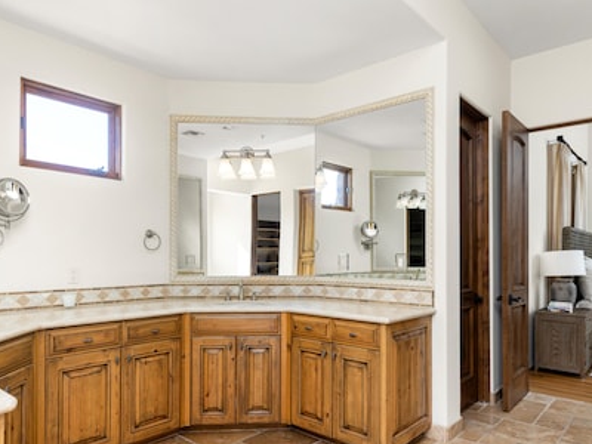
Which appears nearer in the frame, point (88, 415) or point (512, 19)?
point (88, 415)

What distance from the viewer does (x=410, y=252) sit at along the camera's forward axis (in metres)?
3.23

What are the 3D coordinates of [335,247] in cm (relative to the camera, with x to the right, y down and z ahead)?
(31, 21, 361)

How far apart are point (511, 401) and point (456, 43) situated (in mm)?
2700

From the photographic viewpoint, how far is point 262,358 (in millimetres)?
3044

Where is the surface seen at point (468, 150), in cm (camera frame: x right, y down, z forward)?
(140, -57, 369)

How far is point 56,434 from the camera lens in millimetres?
2397

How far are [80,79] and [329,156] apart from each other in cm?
188

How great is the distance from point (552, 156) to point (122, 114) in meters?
4.71

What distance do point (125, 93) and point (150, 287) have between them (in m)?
1.47

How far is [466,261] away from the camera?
365 cm

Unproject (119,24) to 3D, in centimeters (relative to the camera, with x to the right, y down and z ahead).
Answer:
(-109, -122, 290)

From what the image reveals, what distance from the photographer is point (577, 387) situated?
4.06m

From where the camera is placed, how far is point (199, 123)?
3.75 meters

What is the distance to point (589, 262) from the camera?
5473 mm

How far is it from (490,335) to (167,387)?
251 cm

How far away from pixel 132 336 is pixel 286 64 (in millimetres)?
2217

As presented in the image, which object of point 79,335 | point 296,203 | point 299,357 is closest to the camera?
point 79,335

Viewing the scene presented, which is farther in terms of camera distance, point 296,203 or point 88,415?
point 296,203

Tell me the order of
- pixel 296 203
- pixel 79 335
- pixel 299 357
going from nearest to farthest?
1. pixel 79 335
2. pixel 299 357
3. pixel 296 203

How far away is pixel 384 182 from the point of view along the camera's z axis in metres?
3.44

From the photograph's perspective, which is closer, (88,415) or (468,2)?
(88,415)

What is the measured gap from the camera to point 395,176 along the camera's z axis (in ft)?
11.0
